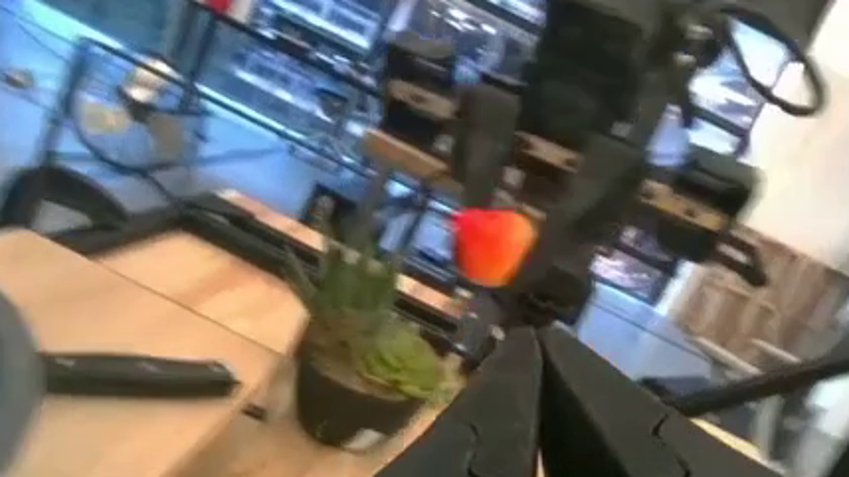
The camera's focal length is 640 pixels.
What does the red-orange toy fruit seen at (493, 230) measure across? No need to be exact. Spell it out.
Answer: Three centimetres
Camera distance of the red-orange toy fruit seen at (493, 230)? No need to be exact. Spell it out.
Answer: Twenty-five centimetres
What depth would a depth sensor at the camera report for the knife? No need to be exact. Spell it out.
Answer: Thirty centimetres
